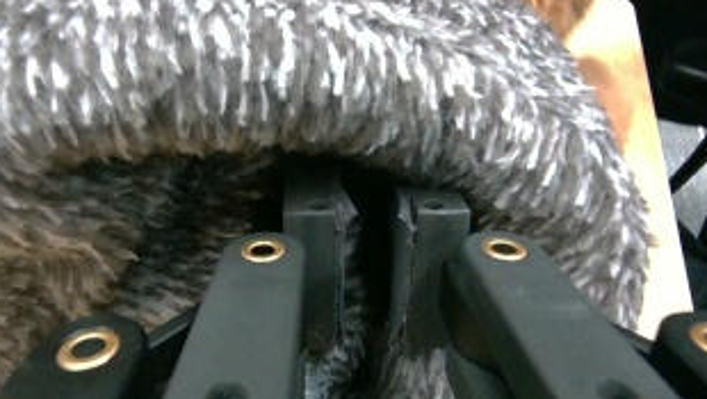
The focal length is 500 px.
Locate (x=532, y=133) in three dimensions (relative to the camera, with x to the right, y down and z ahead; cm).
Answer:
(3.2, -1.2, 9.0)

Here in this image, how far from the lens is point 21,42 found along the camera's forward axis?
70mm

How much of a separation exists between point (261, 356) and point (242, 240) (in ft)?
0.086

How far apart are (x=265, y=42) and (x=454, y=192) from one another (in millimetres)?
43

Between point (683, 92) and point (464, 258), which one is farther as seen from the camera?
point (683, 92)

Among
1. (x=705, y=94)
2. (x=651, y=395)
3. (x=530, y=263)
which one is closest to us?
(x=651, y=395)

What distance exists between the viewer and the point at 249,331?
6.1cm

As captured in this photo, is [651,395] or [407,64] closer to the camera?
[651,395]

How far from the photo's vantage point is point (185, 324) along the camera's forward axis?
7.1 cm

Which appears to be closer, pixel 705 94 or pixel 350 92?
pixel 350 92

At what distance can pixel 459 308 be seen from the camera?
0.082 meters

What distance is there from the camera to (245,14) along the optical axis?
0.077 meters

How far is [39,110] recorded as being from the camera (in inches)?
2.67

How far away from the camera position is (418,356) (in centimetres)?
9.7

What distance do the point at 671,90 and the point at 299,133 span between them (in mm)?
367

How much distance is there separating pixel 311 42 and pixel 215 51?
0.015m

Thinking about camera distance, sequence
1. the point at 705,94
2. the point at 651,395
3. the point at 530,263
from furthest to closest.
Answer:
the point at 705,94, the point at 530,263, the point at 651,395

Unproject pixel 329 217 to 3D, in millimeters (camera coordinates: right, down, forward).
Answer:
(-4, 3, 84)

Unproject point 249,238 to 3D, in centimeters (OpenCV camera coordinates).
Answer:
(-1.7, 0.6, 8.0)

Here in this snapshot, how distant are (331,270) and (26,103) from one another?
0.177ft

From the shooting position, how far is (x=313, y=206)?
0.283 ft

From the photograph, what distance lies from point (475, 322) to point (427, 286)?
0.049 ft

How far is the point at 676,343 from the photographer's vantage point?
64 millimetres
